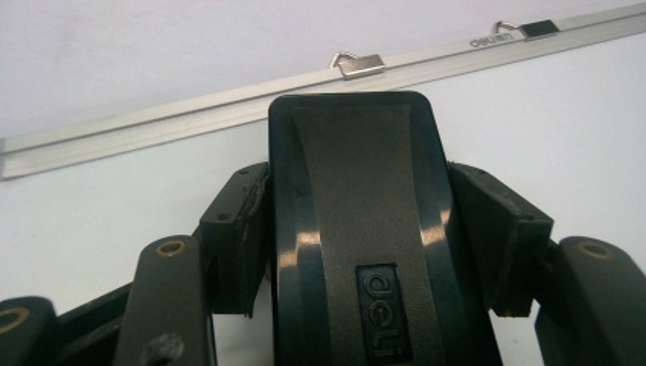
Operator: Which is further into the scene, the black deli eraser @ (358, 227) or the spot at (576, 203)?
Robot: The spot at (576, 203).
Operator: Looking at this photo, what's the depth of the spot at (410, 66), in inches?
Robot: Approximately 5.7 inches.
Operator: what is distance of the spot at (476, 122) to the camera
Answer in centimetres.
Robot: Approximately 13.6 centimetres.
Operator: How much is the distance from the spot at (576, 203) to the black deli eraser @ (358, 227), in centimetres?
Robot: Approximately 9.9 centimetres.
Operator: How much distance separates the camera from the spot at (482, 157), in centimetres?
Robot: Approximately 12.9 centimetres.
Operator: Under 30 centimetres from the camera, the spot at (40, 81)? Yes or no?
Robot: Yes.
